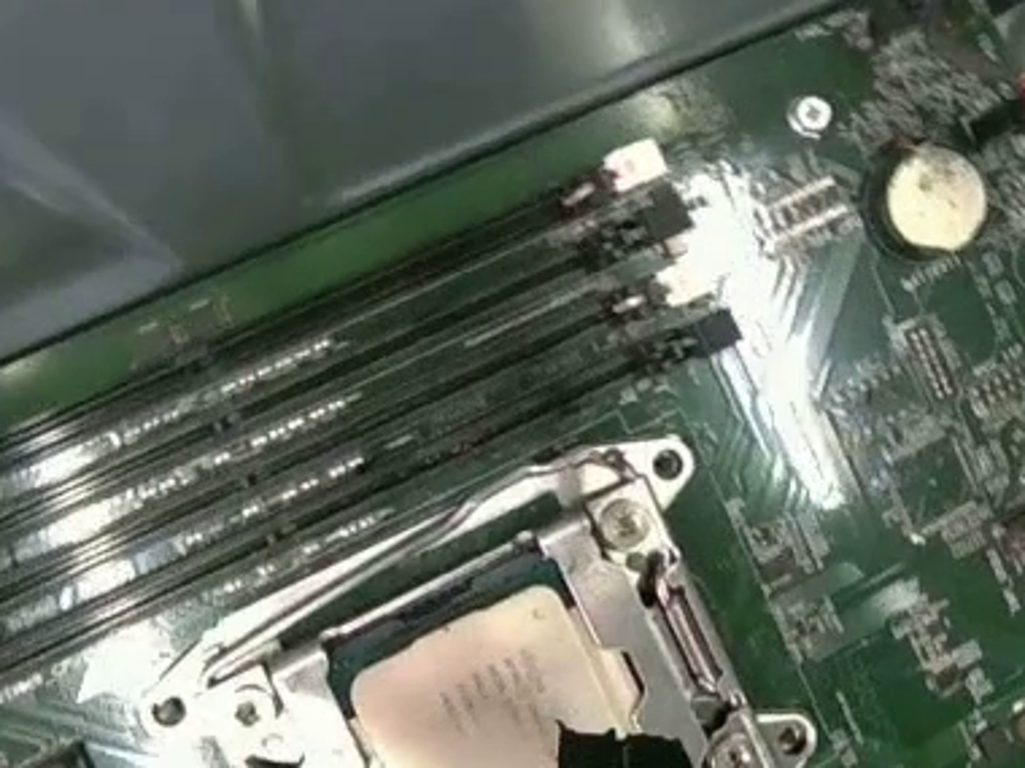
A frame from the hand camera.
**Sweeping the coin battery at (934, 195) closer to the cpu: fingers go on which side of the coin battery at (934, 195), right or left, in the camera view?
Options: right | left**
right

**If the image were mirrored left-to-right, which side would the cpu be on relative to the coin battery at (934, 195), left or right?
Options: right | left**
right

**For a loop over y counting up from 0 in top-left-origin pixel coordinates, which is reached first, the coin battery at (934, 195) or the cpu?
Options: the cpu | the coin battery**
the coin battery

